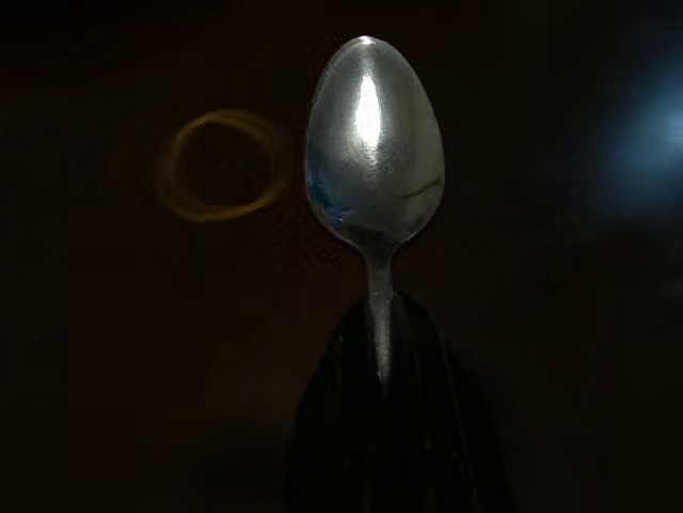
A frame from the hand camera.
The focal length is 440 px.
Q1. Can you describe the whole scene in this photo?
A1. A shiny spoon stands out in the middle of a very dark scene, with its bowl pointing up and its handle running down to a black shape at the bottom. A faint, blurry ring shows to its left, and a soft glow appears near the right edge.

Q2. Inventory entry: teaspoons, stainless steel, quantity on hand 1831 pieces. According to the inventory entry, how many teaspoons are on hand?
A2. There are 1831 pieces on hand.

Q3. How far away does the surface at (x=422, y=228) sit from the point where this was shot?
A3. Close to 11.4 centimetres.

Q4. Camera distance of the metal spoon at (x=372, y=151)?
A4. Around 11.2 centimetres.

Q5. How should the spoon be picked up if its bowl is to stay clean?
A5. Hold it by the handle and avoid touching the bowl.

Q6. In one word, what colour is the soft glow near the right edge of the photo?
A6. Blue

